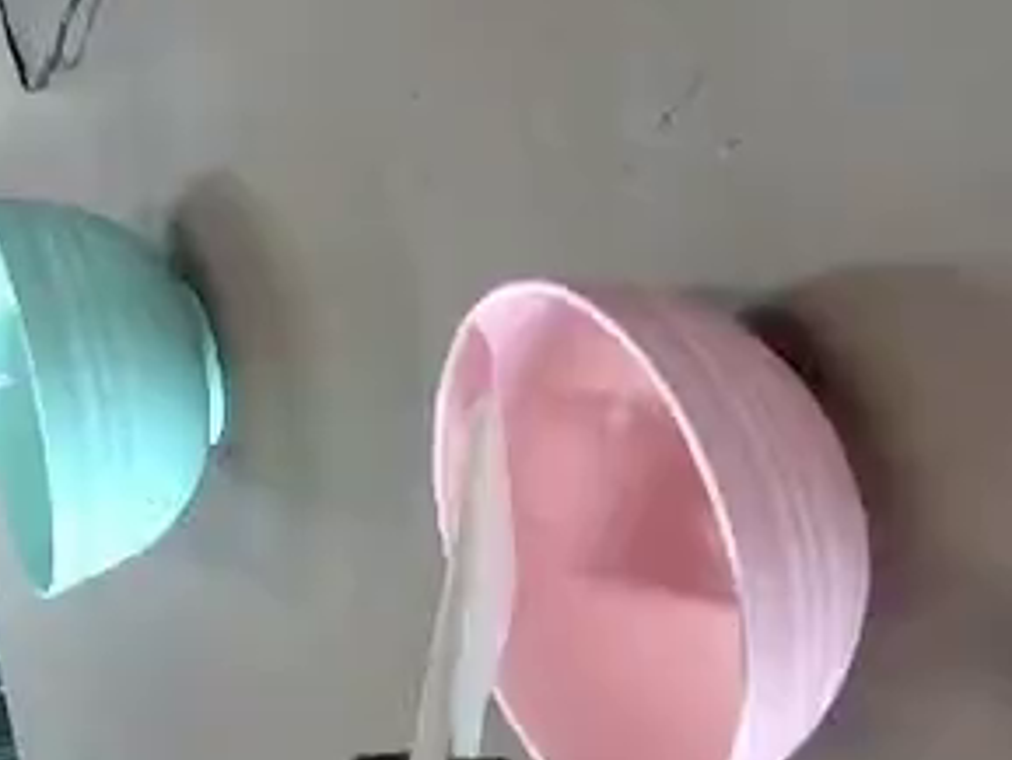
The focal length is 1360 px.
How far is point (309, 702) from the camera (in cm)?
64.8
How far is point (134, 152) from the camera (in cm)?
75.5
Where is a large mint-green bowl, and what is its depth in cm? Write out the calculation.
Pixel: (85, 348)
Endpoints: (91, 215), (91, 576)
Apparent size = 576 − 215 = 361 px
True size ≈ 16.8 cm
Depth = focal length × true size / apparent size = 1360 × 16.8 / 361 = 63.3 cm
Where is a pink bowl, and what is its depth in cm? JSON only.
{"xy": [656, 639], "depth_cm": 32.2}
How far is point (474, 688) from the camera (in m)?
0.162
